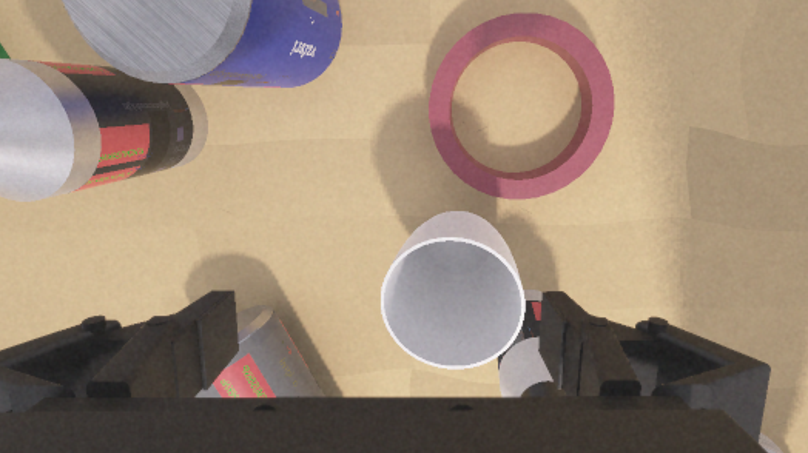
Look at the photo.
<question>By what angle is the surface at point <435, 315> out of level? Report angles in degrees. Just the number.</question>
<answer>84</answer>
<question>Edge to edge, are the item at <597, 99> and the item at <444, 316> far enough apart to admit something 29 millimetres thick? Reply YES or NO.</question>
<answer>NO</answer>
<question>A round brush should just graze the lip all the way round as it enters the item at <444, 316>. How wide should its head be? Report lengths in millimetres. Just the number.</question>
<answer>63</answer>
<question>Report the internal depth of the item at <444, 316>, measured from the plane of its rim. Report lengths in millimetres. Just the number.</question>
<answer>81</answer>
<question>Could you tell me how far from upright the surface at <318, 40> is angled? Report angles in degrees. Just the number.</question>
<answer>0</answer>
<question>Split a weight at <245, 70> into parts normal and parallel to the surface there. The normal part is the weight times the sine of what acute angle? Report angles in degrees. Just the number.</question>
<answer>0</answer>
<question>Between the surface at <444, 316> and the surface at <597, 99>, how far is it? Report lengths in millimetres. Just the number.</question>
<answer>144</answer>
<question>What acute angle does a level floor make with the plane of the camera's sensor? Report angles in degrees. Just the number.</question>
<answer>20</answer>
